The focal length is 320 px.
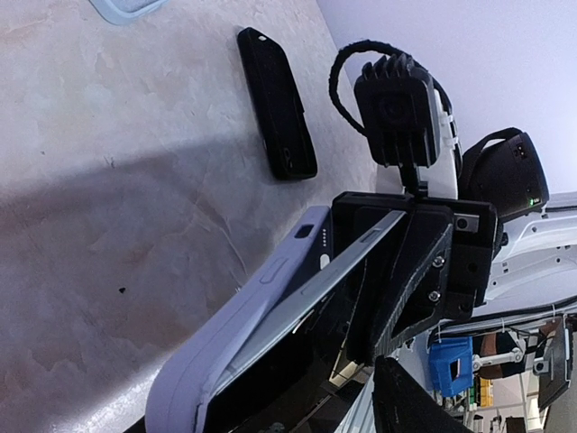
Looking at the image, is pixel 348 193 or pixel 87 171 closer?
pixel 87 171

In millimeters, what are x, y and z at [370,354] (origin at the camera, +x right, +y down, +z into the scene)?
(31, 53, 113)

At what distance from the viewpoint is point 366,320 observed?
0.118 meters

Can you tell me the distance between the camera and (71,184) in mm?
117

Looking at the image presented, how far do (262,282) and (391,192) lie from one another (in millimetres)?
129

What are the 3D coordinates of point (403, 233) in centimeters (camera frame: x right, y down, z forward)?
(5.4, 0.8, 14.4)

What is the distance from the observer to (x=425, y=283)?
0.495ft

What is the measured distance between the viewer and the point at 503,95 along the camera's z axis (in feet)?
1.720

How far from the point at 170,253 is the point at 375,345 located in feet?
0.364

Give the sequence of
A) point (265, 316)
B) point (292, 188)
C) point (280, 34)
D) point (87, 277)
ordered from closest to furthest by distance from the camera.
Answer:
point (265, 316) → point (87, 277) → point (292, 188) → point (280, 34)

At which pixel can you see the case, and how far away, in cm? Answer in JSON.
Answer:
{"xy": [235, 326], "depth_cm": 6.5}

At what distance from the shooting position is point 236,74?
0.247 metres

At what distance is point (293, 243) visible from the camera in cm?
11.5

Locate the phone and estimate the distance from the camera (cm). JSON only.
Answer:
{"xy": [338, 267], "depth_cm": 9.6}

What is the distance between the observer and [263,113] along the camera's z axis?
0.854ft

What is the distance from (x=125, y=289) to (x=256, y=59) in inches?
8.99

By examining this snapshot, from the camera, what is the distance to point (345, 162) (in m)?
0.440

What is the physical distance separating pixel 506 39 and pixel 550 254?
17.19 inches

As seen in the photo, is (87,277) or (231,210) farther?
(231,210)
